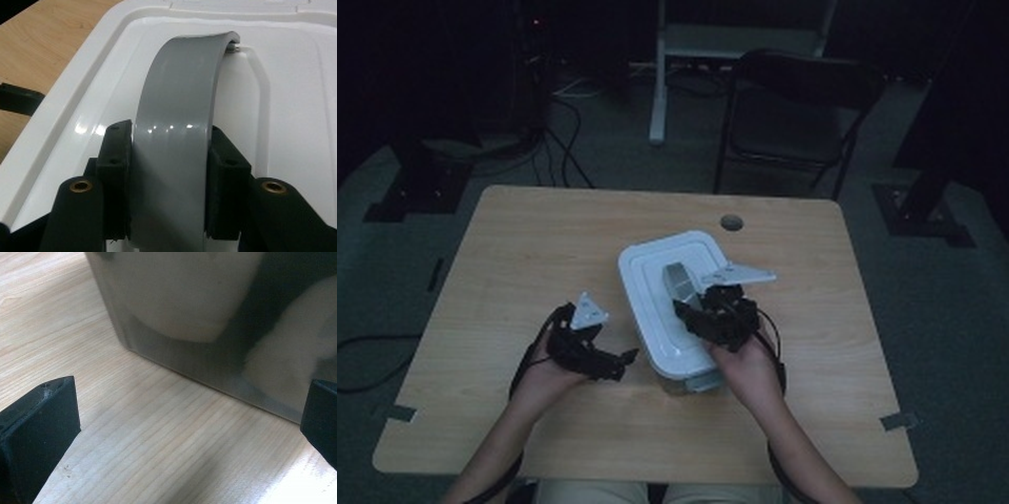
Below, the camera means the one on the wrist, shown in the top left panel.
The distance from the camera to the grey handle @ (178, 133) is 3.4 inches.
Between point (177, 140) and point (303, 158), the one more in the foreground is point (177, 140).
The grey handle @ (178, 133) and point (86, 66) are 4.8 inches apart.
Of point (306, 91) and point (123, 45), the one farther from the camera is point (123, 45).
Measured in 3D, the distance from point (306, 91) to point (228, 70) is 1.8 inches.
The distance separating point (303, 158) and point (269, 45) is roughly 3.5 inches.
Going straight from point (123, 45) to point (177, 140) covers 5.2 inches.
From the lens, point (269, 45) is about 7.4 inches away.
